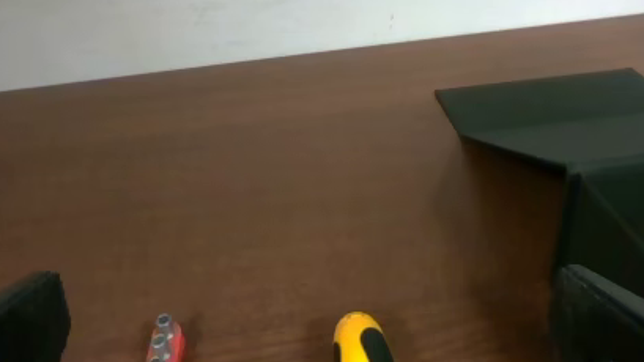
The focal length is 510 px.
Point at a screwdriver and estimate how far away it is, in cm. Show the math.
Location: (375, 359)
Edge pixels: (334, 358), (390, 352)
Span in pixels = √((390 − 334)² + (358 − 352)²) = 56 px
Actual span ≈ 2.7 cm
Depth = focal length × actual span / span in pixels = 510 × 2.7 / 56 = 24.6 cm
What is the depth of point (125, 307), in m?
0.32
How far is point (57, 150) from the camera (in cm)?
49.5
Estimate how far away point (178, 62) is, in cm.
63.7
